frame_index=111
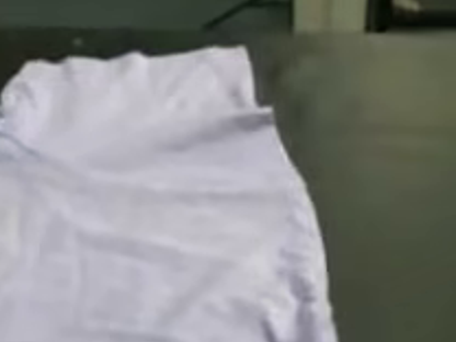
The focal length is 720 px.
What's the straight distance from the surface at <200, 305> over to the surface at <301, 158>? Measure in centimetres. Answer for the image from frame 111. roughly 12.9 centimetres
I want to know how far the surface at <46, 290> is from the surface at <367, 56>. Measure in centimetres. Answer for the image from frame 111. roughly 28.0 centimetres
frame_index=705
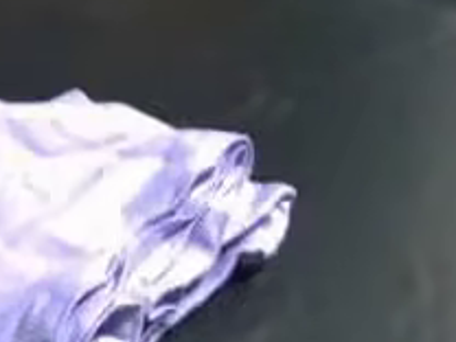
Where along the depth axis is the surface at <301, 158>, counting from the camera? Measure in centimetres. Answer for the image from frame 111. roughly 39.9 centimetres
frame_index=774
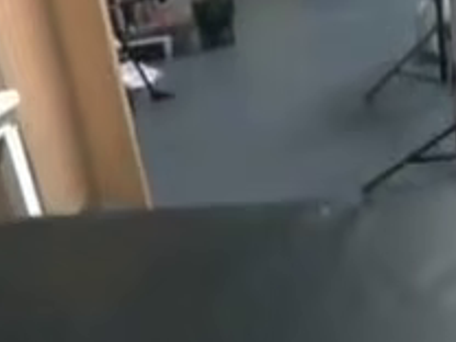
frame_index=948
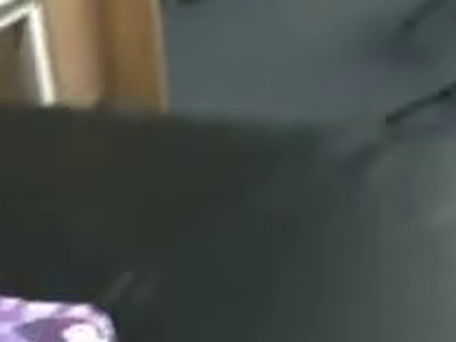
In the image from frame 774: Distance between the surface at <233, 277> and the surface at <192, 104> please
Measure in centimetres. roughly 351.1 centimetres
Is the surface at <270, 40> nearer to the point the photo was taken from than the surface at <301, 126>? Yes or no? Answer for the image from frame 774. no
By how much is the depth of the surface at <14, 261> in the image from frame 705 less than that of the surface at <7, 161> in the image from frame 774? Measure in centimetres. 106.7 centimetres
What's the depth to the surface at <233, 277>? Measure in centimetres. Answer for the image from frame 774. roughly 50.5 centimetres
